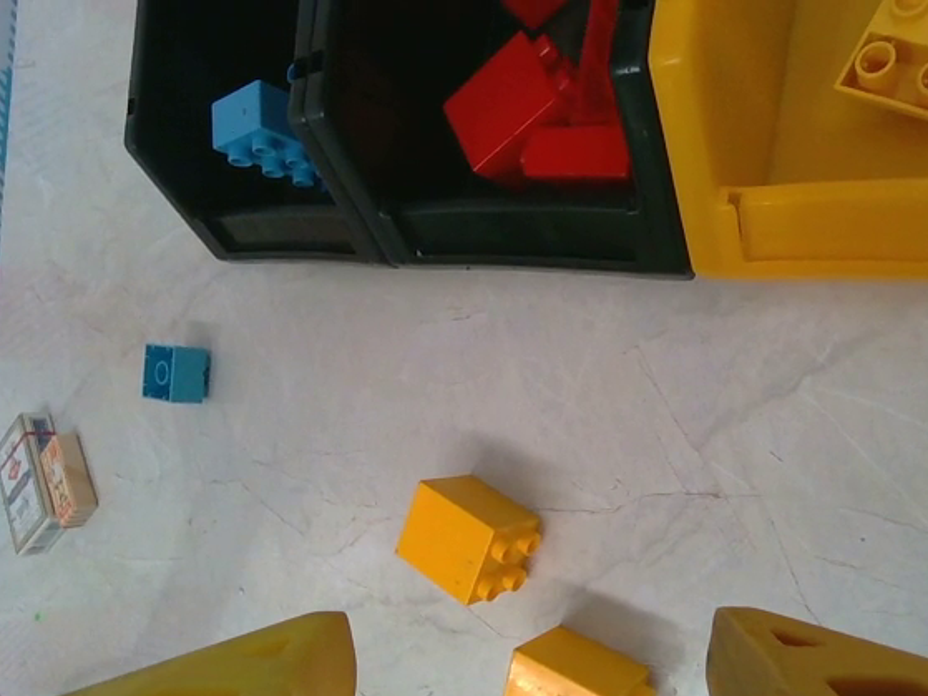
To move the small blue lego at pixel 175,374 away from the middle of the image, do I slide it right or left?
left

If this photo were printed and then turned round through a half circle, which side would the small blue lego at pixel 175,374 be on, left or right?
right

